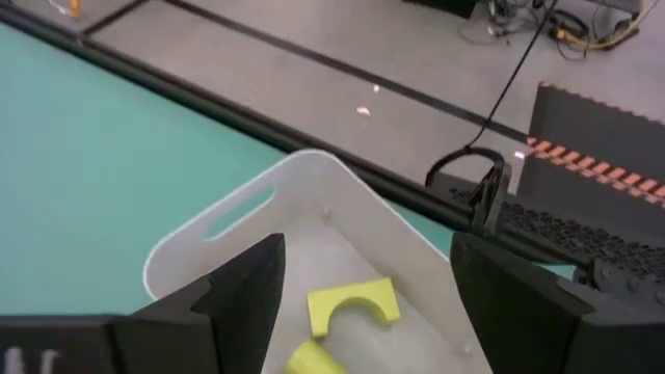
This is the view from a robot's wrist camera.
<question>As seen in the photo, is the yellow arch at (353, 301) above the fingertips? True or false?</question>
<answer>false</answer>
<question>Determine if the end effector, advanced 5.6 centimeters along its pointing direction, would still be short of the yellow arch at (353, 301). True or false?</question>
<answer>true</answer>
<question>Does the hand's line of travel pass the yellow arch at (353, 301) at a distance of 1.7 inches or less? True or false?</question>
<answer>false</answer>
